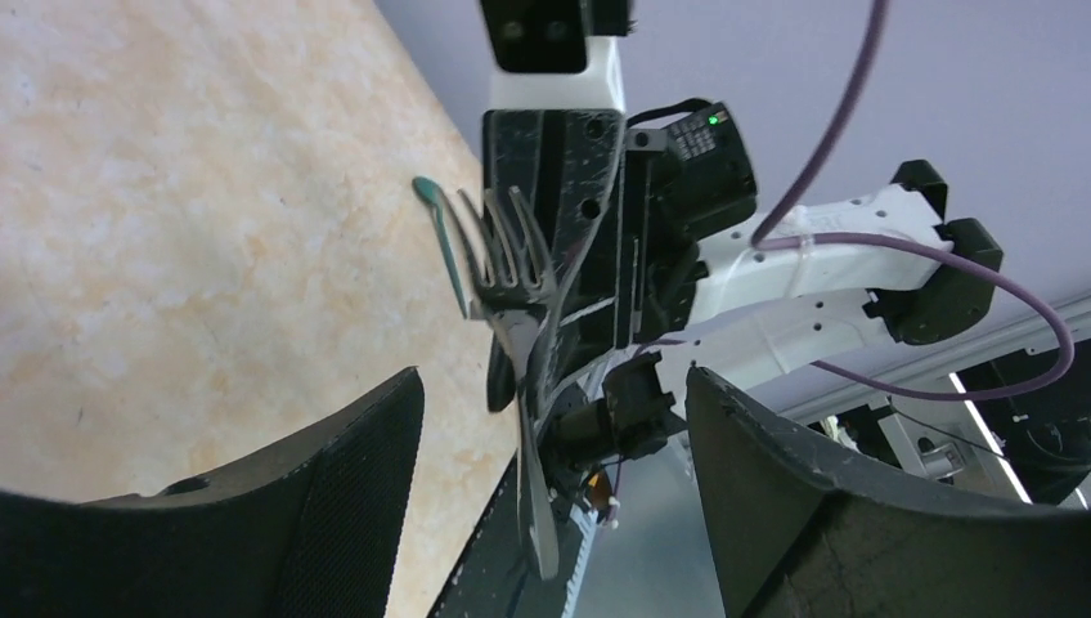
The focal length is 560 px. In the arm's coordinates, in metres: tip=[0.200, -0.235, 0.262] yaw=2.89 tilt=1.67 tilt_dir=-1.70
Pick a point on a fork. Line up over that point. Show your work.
Fork: at (519, 296)
Going straight down, the gripper lands at: (134, 611)
Error right in the image ≈ -0.001 m
Error up in the image ≈ 0.044 m
Image right, in the arm's axes = (cos(yaw), sin(yaw)) = (cos(2.89), sin(2.89)) = (-0.969, 0.249)
Image up, in the arm's axes = (-sin(yaw), cos(yaw)) = (-0.249, -0.969)
Move = error right × image right + error up × image up = -0.001 × (-0.969, 0.249) + 0.044 × (-0.249, -0.969) = (-0.010, -0.043) m
Goal = tip + move = (0.200, -0.235) + (-0.010, -0.043) = (0.190, -0.278) m
Length of the move = √((-0.010)² + (-0.043)²) = 0.044 m
Lined up to begin with (within 0.02 m)? 0.044 ≥ 0.02, so no
